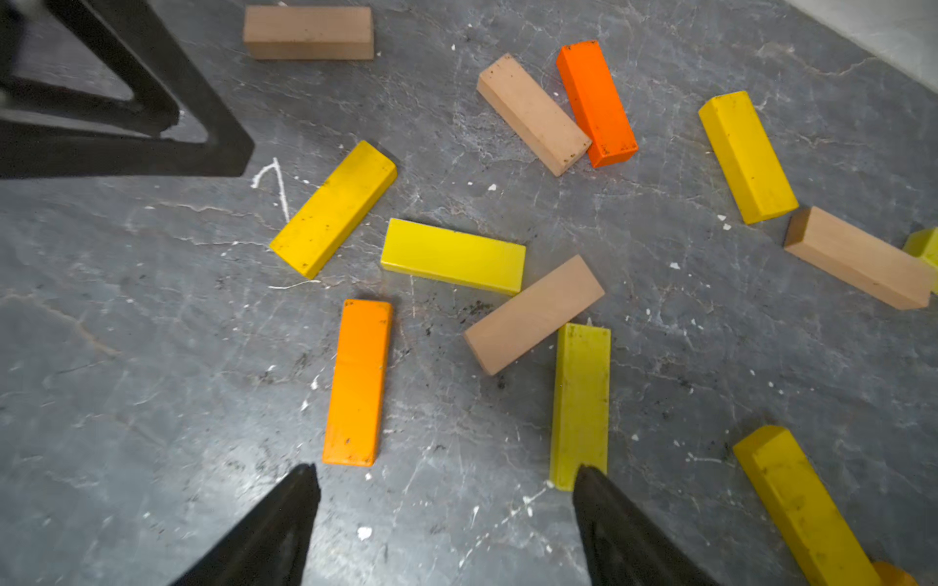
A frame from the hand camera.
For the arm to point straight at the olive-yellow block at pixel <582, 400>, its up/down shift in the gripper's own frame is 5.3 cm down.
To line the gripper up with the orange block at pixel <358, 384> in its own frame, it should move 5.5 cm to the left and 4.1 cm down.
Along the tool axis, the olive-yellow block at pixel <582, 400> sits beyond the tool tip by 8.6 cm.
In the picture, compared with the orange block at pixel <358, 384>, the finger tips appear lower.
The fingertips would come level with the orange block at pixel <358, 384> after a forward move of 8.6 cm.
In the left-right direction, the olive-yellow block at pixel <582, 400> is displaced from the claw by 7.6 cm to the right.
